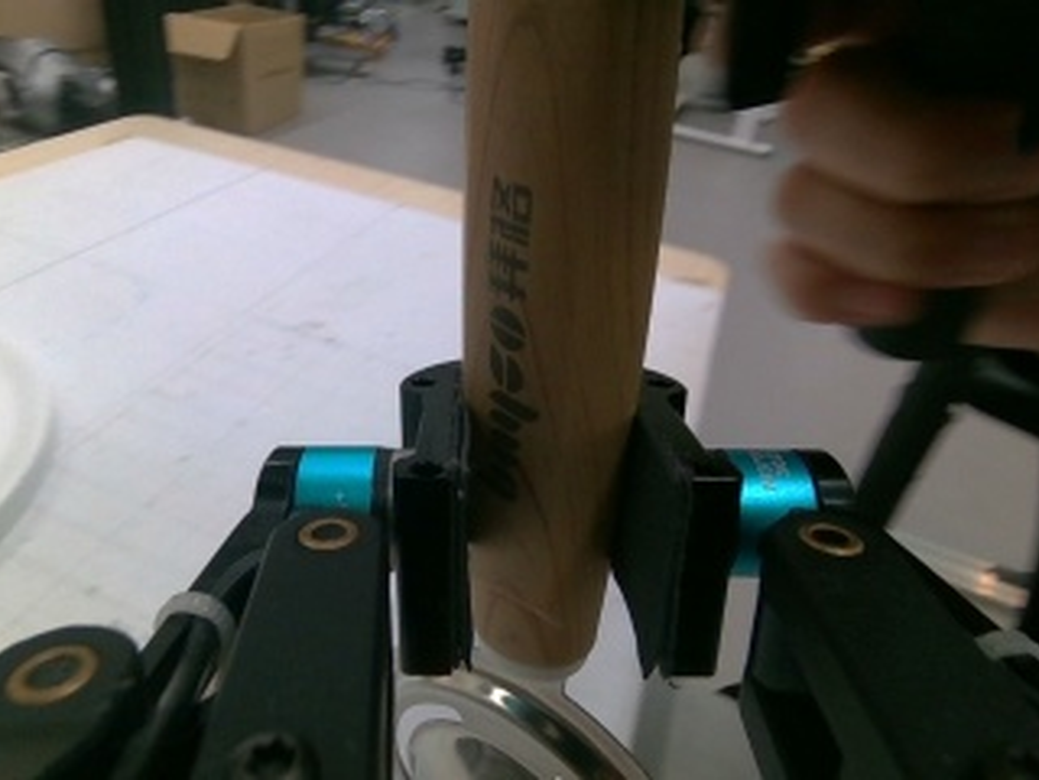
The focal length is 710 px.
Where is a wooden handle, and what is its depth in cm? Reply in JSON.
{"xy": [569, 56], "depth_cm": 7.4}
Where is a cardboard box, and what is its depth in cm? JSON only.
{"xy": [235, 43], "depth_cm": 232.7}
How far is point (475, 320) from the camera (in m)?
0.090
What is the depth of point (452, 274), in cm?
46.2
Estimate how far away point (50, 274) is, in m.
0.406
